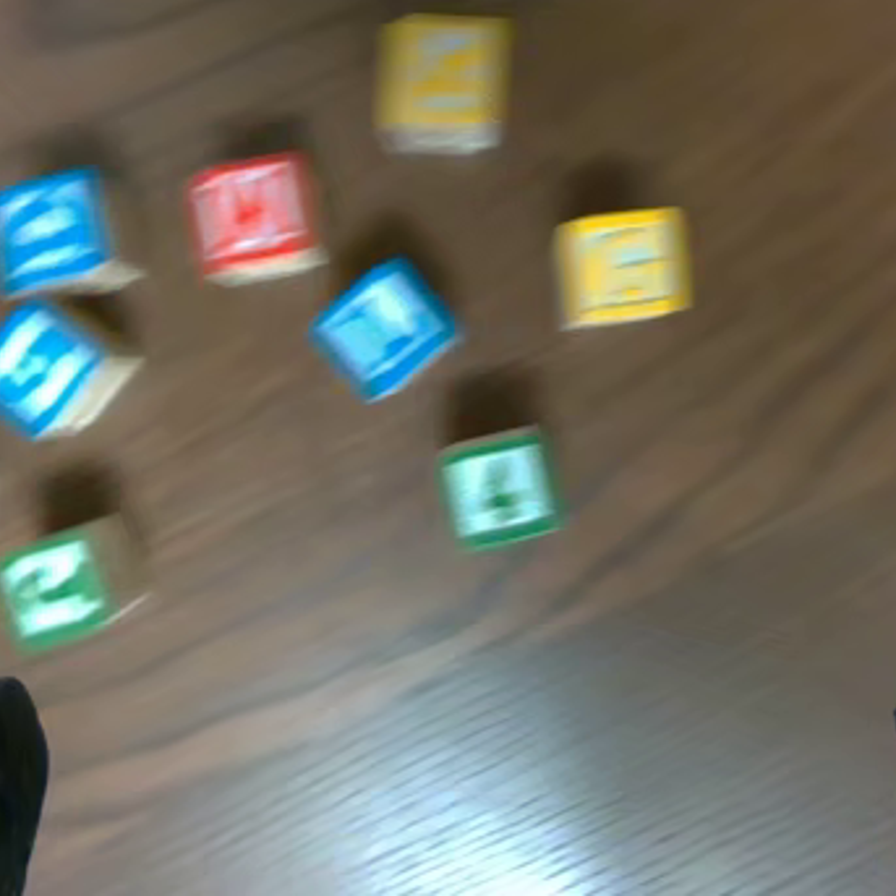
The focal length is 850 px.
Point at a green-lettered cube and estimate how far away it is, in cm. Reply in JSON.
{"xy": [497, 476], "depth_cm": 25.4}
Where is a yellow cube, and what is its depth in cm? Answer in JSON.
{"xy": [625, 280], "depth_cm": 25.2}
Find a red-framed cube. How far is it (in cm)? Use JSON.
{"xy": [249, 194], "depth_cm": 25.3}
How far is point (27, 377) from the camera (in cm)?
25.7
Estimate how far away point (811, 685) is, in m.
0.284
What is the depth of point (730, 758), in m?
0.285
